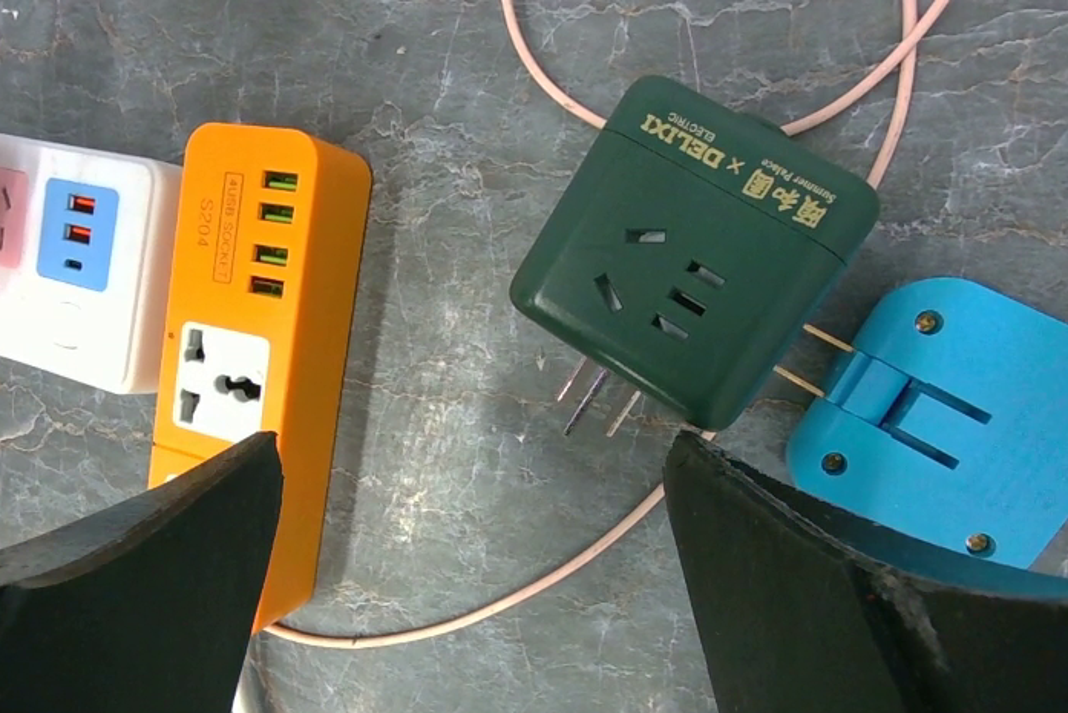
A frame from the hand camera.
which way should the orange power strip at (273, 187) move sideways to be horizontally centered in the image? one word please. right
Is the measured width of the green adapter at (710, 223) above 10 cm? no
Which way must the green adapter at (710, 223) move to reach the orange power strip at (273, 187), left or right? left
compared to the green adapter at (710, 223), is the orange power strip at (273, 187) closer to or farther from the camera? farther
